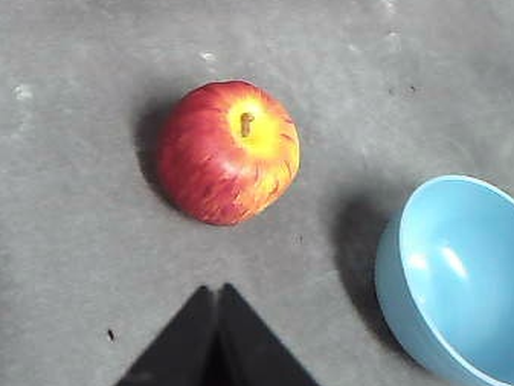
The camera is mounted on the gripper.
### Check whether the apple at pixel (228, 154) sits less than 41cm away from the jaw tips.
Yes

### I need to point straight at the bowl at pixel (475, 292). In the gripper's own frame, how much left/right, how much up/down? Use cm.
Right 15.8cm, down 16.9cm

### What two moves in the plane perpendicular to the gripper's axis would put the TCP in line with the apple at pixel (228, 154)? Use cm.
Right 0.4cm, down 5.7cm

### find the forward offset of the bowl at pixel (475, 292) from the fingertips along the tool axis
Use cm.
26.3cm

